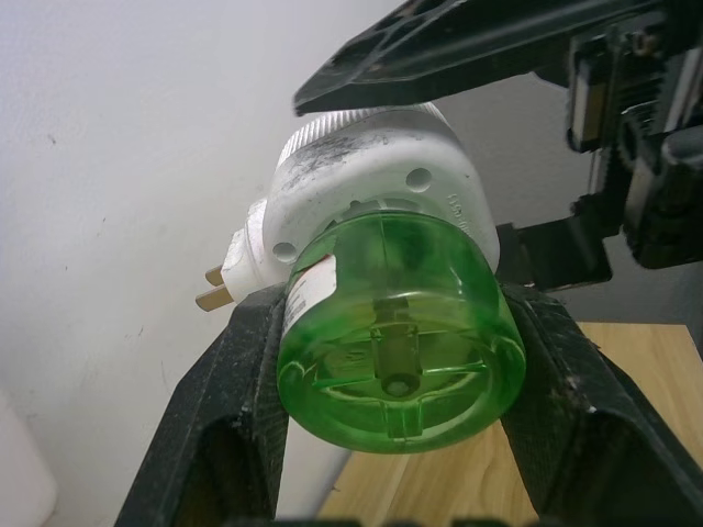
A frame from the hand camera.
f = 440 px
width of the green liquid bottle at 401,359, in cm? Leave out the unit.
3.7
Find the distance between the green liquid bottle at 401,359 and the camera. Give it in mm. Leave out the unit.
67
